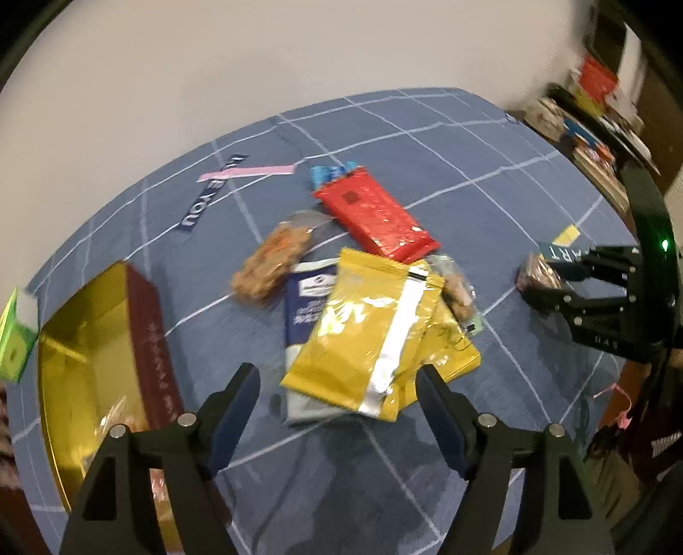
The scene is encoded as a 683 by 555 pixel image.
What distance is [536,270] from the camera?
18.0 centimetres

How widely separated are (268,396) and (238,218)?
175mm

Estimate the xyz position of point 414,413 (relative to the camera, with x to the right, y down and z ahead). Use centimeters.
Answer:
(5.3, 8.1, 16.0)

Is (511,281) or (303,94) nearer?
(511,281)

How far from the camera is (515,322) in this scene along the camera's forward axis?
0.185m

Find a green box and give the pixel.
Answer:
(13, 341)

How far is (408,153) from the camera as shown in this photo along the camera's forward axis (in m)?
0.288

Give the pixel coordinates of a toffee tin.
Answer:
(97, 341)

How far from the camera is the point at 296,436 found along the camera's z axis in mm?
156

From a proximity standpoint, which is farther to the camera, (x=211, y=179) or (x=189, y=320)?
(x=211, y=179)

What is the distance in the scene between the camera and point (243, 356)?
0.184 metres

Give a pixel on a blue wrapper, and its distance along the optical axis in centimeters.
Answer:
[330,173], 23.8 centimeters

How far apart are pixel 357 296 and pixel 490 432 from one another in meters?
0.112

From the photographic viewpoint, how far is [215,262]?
0.223 metres

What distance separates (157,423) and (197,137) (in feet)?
1.309

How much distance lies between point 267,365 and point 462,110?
0.532 metres

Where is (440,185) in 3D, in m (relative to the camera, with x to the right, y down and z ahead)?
(0.117, -0.122, 0.260)

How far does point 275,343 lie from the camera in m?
0.187

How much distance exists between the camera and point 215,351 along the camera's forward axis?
186 millimetres

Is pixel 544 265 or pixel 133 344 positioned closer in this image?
pixel 133 344

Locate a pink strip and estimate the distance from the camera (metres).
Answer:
(247, 171), 0.283 metres

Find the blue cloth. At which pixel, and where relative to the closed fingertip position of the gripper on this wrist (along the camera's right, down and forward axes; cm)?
(491,162), offset (21.6, -22.0, 15.6)

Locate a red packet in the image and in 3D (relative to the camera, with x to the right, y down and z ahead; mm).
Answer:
[375, 213], at (33, -70, 217)
